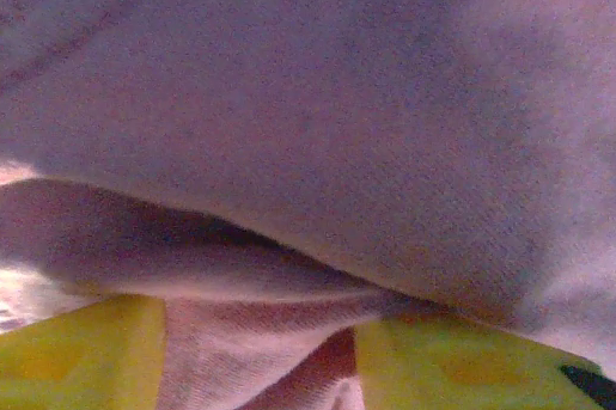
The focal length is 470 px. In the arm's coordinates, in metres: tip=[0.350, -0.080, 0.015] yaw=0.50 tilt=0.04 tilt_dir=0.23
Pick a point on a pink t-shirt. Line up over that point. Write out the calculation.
Pink t-shirt: pixel (252, 98)
Where the gripper would land: (258, 316)
Error right in the picture ≈ -0.001 m
Error up in the picture ≈ 0.048 m
Picture right, in the arm's axes = (cos(yaw), sin(yaw)) = (cos(0.50), sin(0.50)) = (0.878, 0.479)
Picture up, in the arm's axes = (-sin(yaw), cos(yaw)) = (-0.479, 0.878)
Move = error right × picture right + error up × picture up = -0.001 × (0.878, 0.479) + 0.048 × (-0.479, 0.878) = (-0.024, 0.042) m
Target = tip + move = (0.350, -0.080) + (-0.024, 0.042) = (0.326, -0.038) m
Length of the move = √((-0.024)² + 0.042²) = 0.048 m
Lined up before the move (within 0.02 m)? 0.048 ≥ 0.02, so no
